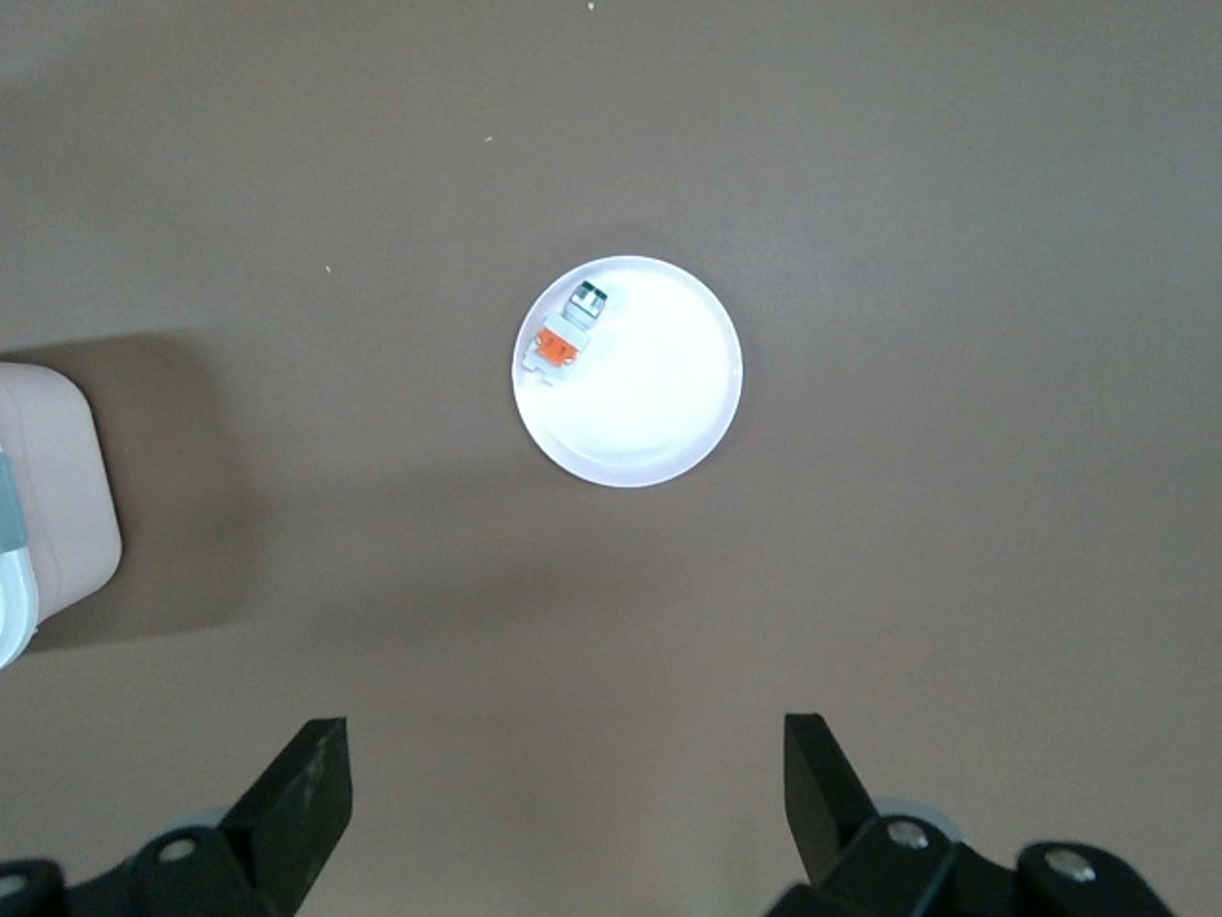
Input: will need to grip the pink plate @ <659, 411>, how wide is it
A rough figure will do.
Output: 184mm
